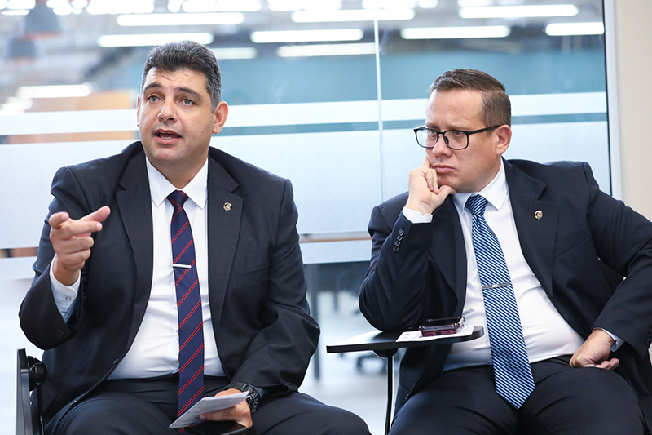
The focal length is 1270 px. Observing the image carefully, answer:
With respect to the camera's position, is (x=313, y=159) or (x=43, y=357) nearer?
(x=43, y=357)

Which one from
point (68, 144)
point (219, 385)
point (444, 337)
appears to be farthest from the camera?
point (68, 144)

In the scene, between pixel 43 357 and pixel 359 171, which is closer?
pixel 43 357

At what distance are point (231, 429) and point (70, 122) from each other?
3.25m

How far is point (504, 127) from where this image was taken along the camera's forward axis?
192 inches

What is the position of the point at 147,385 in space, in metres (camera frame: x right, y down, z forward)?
(-0.58, 0.55, 4.12)

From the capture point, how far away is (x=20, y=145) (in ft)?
21.2

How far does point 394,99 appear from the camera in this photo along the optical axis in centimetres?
694

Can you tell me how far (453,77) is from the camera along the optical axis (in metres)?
4.80

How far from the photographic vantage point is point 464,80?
15.6ft

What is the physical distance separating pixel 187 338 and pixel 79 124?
8.61 feet

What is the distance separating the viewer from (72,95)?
650 cm

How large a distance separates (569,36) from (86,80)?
2.72 metres

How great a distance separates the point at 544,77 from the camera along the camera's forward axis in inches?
281

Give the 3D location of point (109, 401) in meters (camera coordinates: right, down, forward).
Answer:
(-0.65, 0.55, 3.78)

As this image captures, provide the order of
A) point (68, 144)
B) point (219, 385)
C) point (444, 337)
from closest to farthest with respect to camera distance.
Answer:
point (444, 337) → point (219, 385) → point (68, 144)

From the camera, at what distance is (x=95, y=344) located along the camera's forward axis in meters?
4.05

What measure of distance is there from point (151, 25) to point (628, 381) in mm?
3411

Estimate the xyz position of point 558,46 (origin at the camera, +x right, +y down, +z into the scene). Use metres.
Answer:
(1.32, -0.97, 7.19)

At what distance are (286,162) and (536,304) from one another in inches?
101

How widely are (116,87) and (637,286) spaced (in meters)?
3.22

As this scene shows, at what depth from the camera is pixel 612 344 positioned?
4344 millimetres

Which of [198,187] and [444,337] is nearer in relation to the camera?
[444,337]
